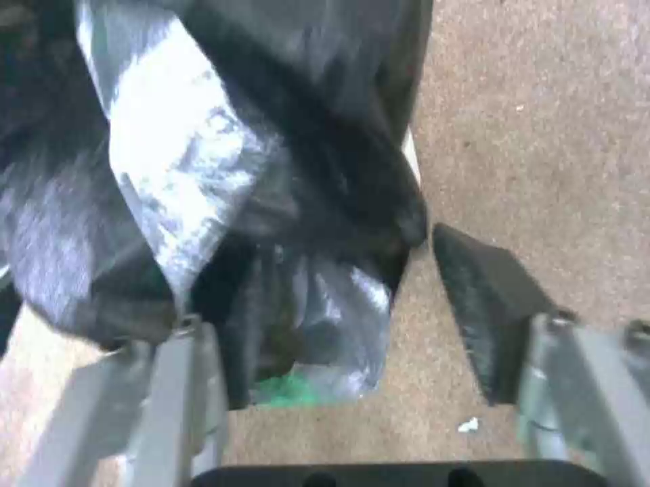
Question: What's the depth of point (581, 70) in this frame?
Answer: 13.3 in

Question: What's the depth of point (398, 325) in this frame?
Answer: 14.3 in

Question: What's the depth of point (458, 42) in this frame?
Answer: 15.5 in

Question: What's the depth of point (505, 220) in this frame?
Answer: 13.4 in

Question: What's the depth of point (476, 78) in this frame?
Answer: 14.9 in

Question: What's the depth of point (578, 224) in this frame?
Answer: 12.4 in

